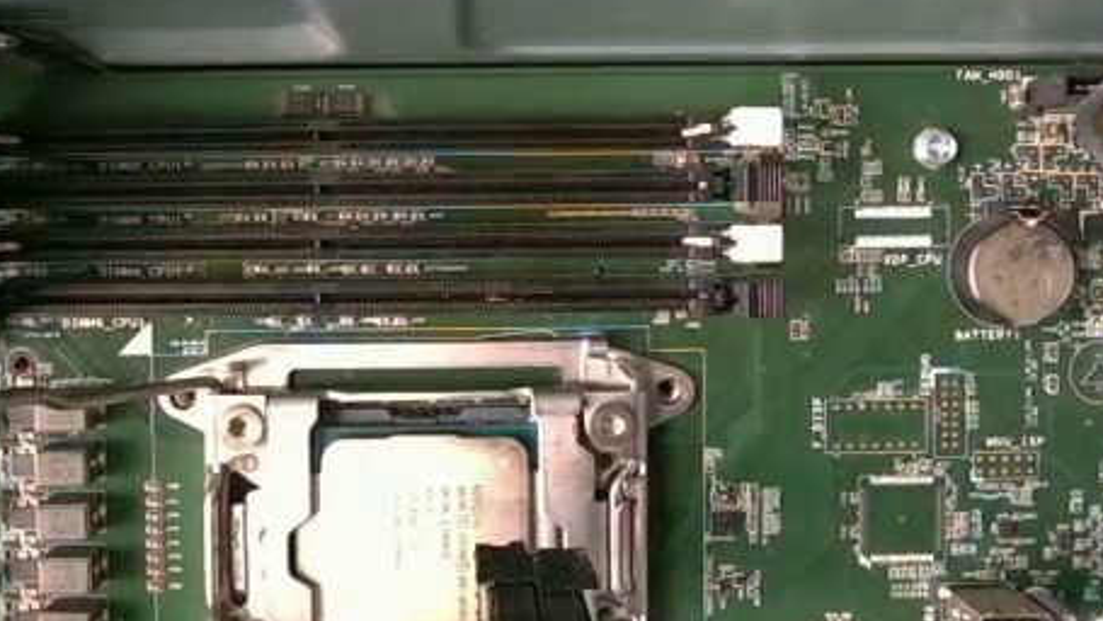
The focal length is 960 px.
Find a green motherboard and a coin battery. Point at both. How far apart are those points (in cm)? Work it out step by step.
Green motherboard: pixel (839, 423), depth ≈ 18.6 cm
Coin battery: pixel (1009, 270), depth ≈ 18.0 cm
Offset across the image ≈ 4.2 cm
Depth offset = 18.6 - 18.0 = 0.6 cm
Straight-line distance = √(offset across the image² + depth offset²) = √(4.2² + 0.6²) = 4.2 cm
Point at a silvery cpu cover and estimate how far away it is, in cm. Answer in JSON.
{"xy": [263, 530], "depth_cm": 17.8}
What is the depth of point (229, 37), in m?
0.173
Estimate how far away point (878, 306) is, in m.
0.186
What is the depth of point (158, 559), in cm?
18.6
